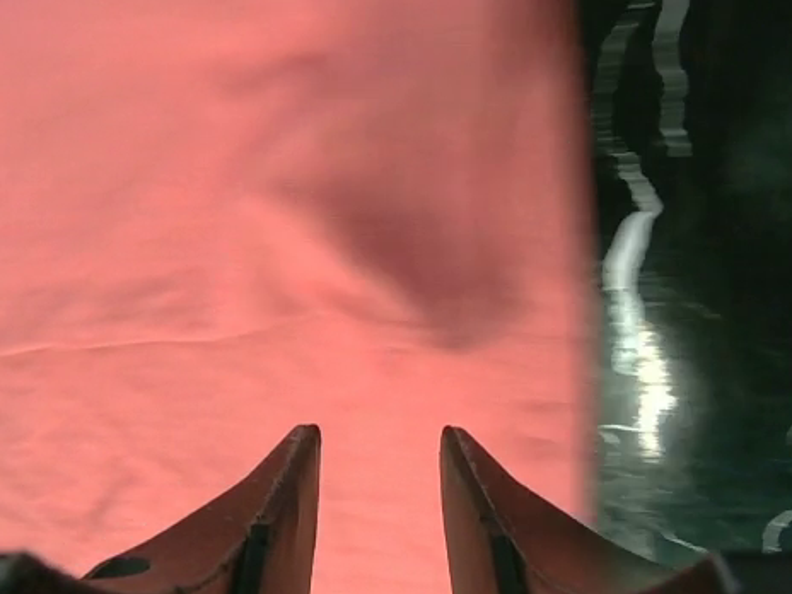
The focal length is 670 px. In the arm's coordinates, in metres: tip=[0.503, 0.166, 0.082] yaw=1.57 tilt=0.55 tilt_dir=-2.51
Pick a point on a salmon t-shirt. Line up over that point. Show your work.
Salmon t-shirt: pixel (183, 198)
Where the gripper would land: (455, 329)
Error right in the picture ≈ -0.090 m
Error up in the picture ≈ 0.036 m
Picture right, in the arm's axes = (cos(yaw), sin(yaw)) = (cos(1.57), sin(1.57)) = (0.001, 1.000)
Picture up, in the arm's axes = (-sin(yaw), cos(yaw)) = (-1.000, 0.001)
Move = error right × picture right + error up × picture up = -0.090 × (0.001, 1.000) + 0.036 × (-1.000, 0.001) = (-0.036, -0.090) m
Goal = tip + move = (0.503, 0.166) + (-0.036, -0.090) = (0.467, 0.076) m
Distance to move = √((-0.036)² + (-0.090)²) = 0.097 m
Lined up already (within 0.02 m)? 0.097 ≥ 0.02, so no
